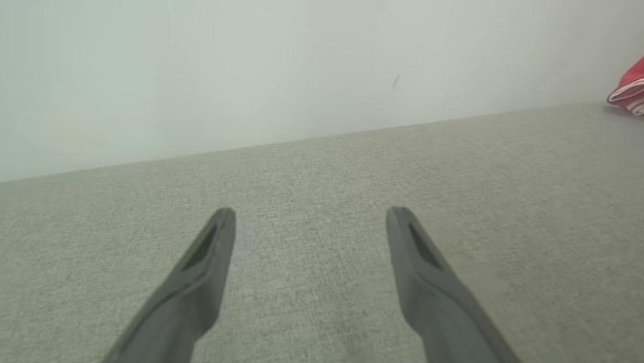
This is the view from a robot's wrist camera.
Compared with the spot at pixel [261, 267], the spot at pixel [390, 8] is farther from the lens by 30.2 centimetres.
Compared with the spot at pixel [567, 348], the spot at pixel [226, 138] is farther from the lens by 36.5 centimetres.
Compared with the spot at pixel [617, 256], the spot at pixel [504, 55] is farther from the lens by 36.6 centimetres.
